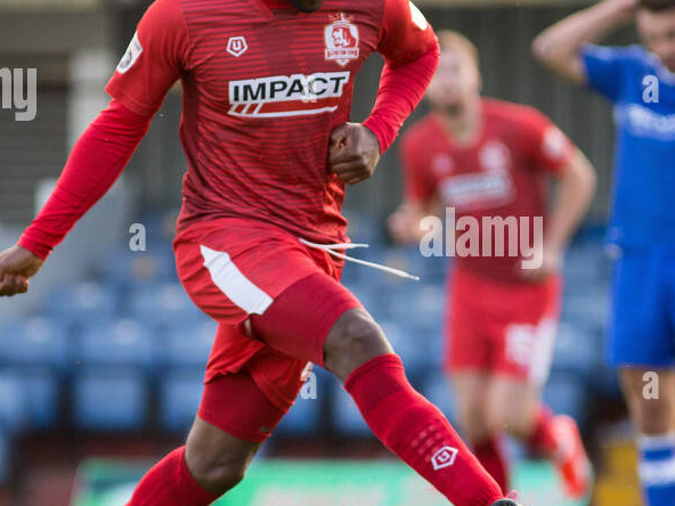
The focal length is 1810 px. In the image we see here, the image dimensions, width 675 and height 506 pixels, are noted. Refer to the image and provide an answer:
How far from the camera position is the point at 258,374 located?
5231 mm

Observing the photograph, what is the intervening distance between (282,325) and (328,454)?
9611 mm

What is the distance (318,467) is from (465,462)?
8.80 metres

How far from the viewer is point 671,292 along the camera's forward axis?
807cm

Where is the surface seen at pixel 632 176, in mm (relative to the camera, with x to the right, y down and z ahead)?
(1357, -356, 8303)

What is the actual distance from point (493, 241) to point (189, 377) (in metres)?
4.81

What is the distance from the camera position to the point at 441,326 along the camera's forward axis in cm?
1456

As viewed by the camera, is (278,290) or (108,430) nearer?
(278,290)

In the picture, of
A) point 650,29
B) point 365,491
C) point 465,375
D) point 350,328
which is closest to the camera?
point 350,328

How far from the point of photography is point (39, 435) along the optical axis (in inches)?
586

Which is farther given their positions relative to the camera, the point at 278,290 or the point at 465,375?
the point at 465,375

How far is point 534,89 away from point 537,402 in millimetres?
10394

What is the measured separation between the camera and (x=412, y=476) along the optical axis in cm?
1301

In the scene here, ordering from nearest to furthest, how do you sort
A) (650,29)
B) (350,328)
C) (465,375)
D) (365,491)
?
(350,328), (650,29), (465,375), (365,491)

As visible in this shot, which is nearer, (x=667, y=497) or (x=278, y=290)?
(x=278, y=290)

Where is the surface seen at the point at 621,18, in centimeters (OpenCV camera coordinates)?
(126, -104, 799)

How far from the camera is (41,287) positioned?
672 inches

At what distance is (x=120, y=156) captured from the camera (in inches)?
206

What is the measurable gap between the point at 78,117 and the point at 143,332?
5.75 meters

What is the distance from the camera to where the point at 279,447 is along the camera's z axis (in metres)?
14.6

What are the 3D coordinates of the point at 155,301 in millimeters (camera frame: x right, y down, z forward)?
(-1557, 418, 15753)

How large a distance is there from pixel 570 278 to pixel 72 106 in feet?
22.1

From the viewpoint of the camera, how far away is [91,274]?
17.9m
